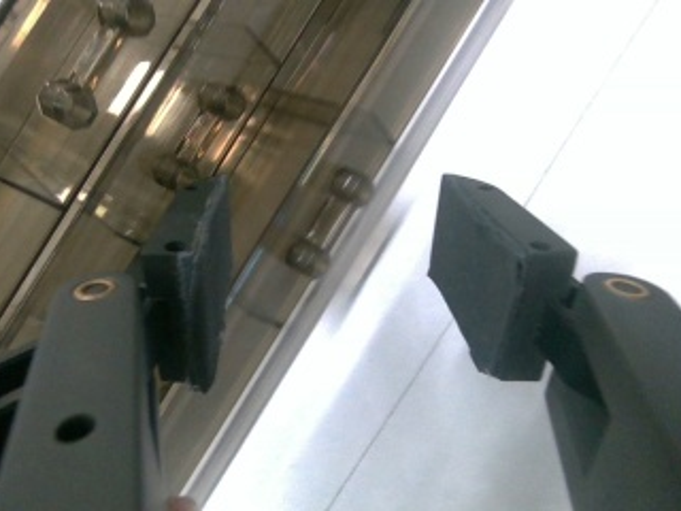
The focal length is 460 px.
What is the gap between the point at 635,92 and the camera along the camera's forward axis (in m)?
0.128

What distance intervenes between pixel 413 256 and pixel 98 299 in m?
0.094

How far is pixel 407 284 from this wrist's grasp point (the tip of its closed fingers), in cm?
4.1

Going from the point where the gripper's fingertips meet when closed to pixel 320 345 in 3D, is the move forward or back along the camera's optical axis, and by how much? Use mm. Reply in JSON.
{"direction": "forward", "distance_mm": 38}

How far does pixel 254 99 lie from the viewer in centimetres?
14.2

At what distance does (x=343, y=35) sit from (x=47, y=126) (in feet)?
0.329

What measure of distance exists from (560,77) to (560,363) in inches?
3.70

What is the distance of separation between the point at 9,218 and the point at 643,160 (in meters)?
0.156

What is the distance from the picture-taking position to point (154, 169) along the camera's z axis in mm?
126

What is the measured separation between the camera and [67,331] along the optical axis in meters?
0.061

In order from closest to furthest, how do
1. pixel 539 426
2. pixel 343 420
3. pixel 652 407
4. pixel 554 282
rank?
1. pixel 652 407
2. pixel 554 282
3. pixel 539 426
4. pixel 343 420

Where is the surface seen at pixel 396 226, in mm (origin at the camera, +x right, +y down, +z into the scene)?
(17, -9, 147)

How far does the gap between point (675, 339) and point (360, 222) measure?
0.322 ft

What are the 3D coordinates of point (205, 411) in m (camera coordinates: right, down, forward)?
(-0.047, 0.054, 0.157)

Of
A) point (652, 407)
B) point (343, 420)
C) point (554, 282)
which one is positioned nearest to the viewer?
point (652, 407)

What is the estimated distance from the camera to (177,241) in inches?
3.09

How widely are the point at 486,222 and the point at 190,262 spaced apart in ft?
0.184

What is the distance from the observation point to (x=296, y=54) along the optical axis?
0.148m

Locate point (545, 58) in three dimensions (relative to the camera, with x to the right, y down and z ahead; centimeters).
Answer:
(6.1, -5.9, 14.4)

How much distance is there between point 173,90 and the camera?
12.2 centimetres

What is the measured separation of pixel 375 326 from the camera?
139 mm

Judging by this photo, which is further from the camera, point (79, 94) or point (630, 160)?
point (630, 160)

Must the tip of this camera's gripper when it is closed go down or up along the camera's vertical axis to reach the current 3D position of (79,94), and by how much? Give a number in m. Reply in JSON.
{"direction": "up", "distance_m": 0.031}

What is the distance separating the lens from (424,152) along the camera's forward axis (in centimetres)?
15.2

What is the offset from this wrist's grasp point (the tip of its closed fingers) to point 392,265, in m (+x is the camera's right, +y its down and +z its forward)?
(0.020, 0.008, 0.036)

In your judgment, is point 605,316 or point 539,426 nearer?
point 605,316

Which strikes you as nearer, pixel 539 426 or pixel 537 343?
pixel 537 343
